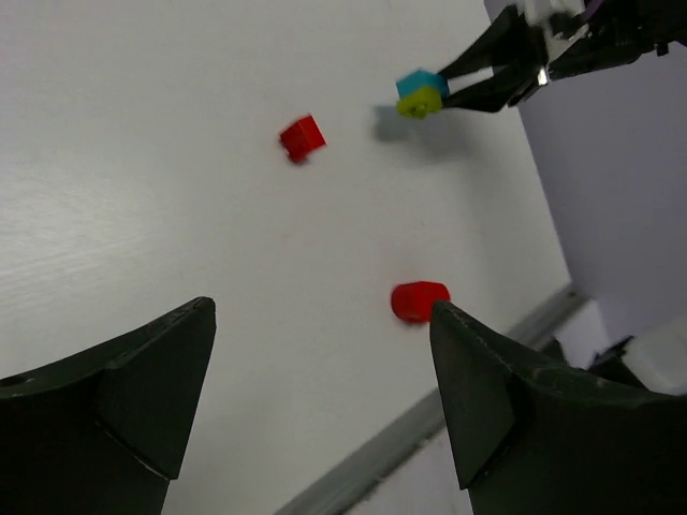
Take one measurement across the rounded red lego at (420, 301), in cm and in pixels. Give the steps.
True span ~ 4.5 cm
Endpoints: (420, 281), (420, 323)
Apparent span = 323 - 281 = 42 px
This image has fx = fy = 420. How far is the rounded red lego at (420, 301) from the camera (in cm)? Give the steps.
Depth = focal length * true span / apparent span = 420 * 4.5 / 42 = 45.0 cm
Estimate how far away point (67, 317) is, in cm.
26.8
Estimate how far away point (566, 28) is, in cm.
34.8
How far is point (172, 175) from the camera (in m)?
0.33
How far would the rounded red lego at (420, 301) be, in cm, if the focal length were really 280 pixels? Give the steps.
Depth = focal length * true span / apparent span = 280 * 4.5 / 42 = 30.0 cm
